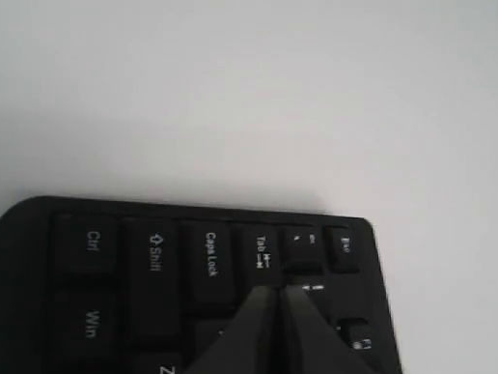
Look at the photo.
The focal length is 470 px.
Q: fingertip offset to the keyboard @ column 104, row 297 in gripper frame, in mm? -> Left: 50 millimeters, up: 1 millimeter, forward: 23 millimeters.
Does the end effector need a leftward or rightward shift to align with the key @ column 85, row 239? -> Left.
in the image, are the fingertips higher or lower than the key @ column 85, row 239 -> In the image, the fingertips appear lower than the key @ column 85, row 239.
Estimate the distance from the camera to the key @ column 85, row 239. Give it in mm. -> About 145 millimeters.
